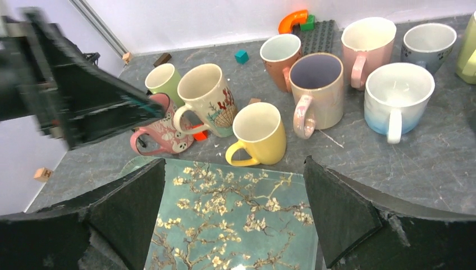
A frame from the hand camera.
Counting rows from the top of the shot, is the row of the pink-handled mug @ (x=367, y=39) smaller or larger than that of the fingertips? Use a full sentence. The row number is smaller for the pink-handled mug @ (x=367, y=39).
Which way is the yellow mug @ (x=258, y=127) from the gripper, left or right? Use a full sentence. Aligning the TCP with the yellow mug @ (x=258, y=127) requires a shift to the right.
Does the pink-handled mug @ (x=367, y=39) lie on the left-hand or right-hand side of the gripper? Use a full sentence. With respect to the fingers, the pink-handled mug @ (x=367, y=39) is located on the right.
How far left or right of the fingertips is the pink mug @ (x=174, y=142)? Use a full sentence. I need to move sideways to line up with the pink mug @ (x=174, y=142), and the move is 13.2 cm left.
